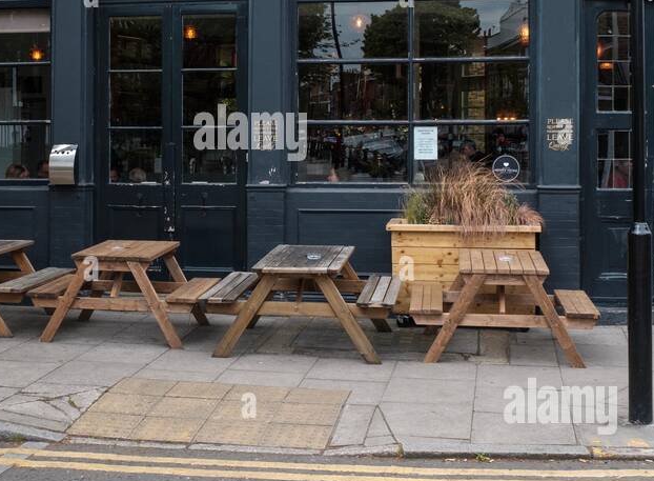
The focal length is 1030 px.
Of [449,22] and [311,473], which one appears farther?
[449,22]

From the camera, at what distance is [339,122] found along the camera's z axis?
1056 cm

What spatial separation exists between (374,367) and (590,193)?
3.44m

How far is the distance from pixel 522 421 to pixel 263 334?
3211mm

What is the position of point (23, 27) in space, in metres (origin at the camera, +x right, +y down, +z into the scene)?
(-3.31, -2.31, 10.97)

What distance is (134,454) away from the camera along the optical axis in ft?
20.3

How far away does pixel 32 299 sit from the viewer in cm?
888

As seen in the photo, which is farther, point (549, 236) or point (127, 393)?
point (549, 236)

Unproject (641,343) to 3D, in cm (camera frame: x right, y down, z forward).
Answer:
(196, 64, 668)

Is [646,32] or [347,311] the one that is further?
[646,32]

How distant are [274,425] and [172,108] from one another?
5.03 metres

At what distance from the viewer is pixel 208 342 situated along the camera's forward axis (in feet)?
29.6

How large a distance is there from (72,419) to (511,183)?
5.30 metres

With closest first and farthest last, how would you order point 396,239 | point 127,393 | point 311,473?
point 311,473 < point 127,393 < point 396,239

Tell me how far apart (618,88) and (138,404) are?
5992 mm

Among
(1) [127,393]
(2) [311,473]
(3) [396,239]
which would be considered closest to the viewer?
(2) [311,473]

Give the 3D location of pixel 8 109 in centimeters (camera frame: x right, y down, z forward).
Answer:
(-348, -142, 1104)

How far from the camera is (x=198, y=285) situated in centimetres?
906

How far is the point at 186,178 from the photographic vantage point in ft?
35.6

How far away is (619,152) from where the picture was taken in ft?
34.6

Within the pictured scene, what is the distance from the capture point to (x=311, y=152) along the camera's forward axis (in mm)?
10632

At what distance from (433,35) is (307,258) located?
3060 mm

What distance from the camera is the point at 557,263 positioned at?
10142 millimetres
